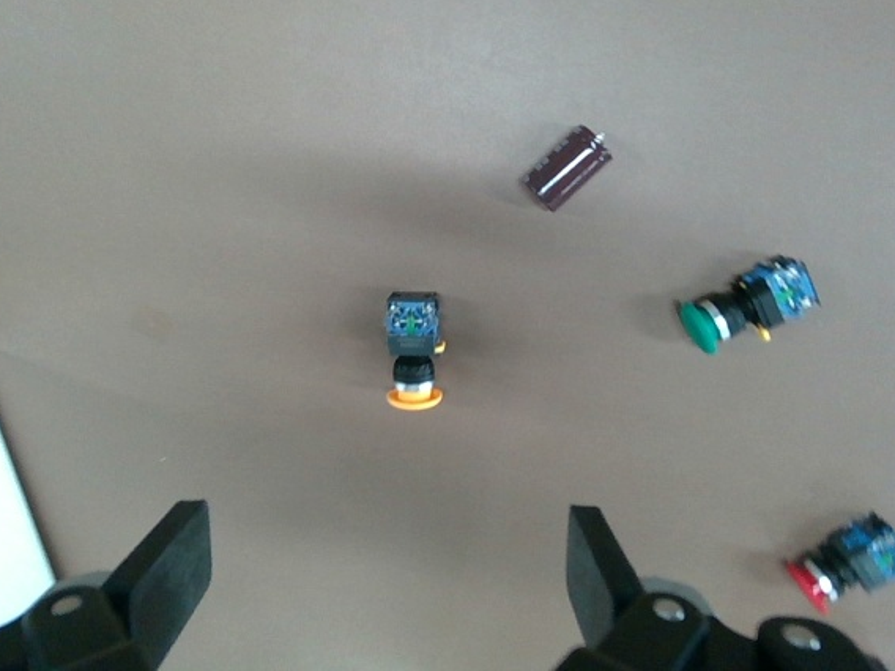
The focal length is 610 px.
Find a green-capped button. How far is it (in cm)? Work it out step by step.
Position in the image: (747, 311)
Endpoints: (689, 337), (810, 277)
Size in pixels = √((810 − 689)² + (337 − 277)²) = 135 px
Real size ≈ 8.3 cm
Depth = focal length × real size / size in pixels = 610 × 8.3 / 135 = 37.5 cm
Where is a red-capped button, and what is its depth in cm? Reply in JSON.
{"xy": [854, 561], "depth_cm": 43.7}
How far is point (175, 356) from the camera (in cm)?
46.1
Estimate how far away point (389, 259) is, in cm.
43.0
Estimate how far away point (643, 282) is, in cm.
42.1
